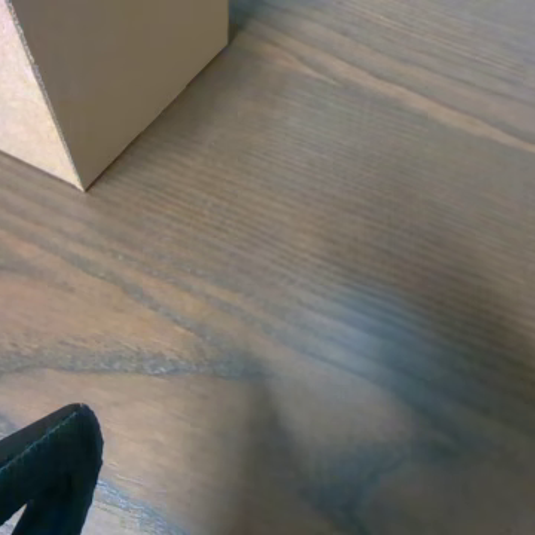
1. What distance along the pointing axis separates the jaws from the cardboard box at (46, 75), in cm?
Still 11.3 centimeters.
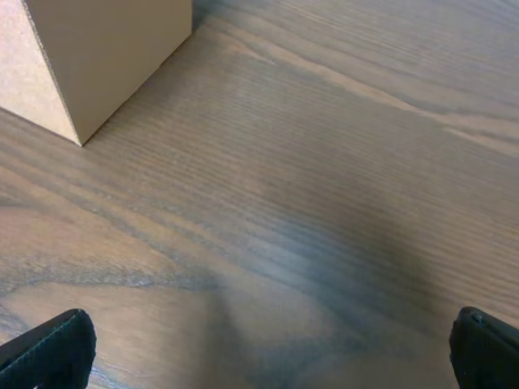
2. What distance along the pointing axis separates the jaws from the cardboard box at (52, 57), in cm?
Still 11.3 centimeters.
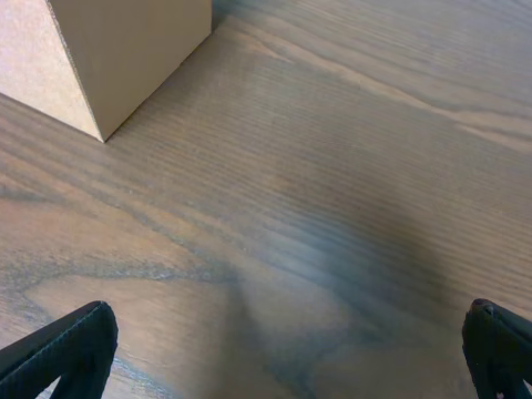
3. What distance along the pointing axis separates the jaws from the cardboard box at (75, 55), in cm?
Still 11.3 centimeters.
